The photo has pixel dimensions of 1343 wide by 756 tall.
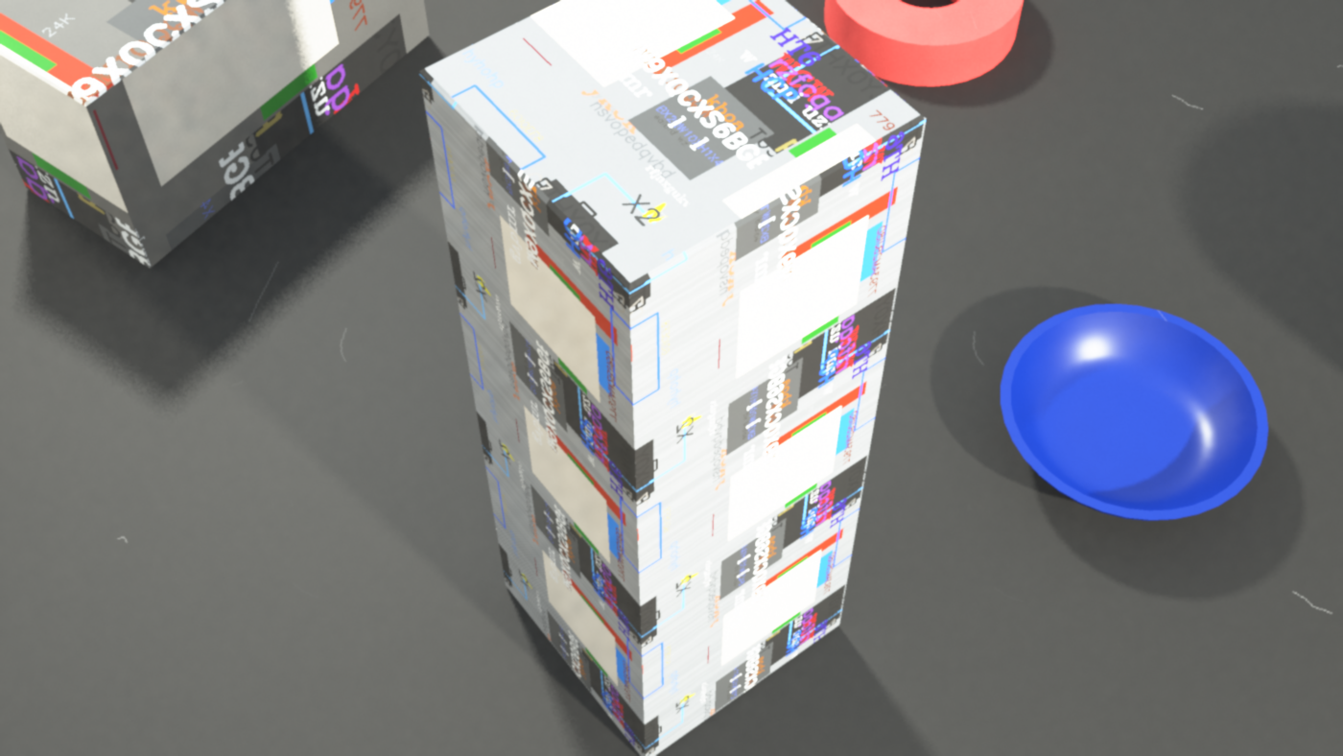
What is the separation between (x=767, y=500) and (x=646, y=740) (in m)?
0.088

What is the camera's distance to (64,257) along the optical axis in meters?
0.536

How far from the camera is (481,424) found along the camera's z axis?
397mm

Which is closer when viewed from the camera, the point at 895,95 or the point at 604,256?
the point at 604,256

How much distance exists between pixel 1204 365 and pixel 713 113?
0.823ft

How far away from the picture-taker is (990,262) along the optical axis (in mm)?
534

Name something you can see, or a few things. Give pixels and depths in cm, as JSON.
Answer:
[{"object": "bowl", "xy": [1134, 412], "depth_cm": 49.4}]

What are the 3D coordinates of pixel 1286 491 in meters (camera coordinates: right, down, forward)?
(0.180, 0.033, 0.482)

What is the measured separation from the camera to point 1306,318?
0.520m

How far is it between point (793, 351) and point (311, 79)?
0.284 m

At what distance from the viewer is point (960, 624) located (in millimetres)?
457

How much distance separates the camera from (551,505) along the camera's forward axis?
382 millimetres

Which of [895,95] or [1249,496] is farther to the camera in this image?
[1249,496]

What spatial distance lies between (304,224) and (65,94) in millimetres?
92

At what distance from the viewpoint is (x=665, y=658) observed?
15.46 inches

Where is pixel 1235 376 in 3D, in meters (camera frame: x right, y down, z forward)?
(0.166, 0.000, 0.486)

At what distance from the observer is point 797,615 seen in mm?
430

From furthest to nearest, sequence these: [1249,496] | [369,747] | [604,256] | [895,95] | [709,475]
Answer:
[1249,496] → [369,747] → [709,475] → [895,95] → [604,256]
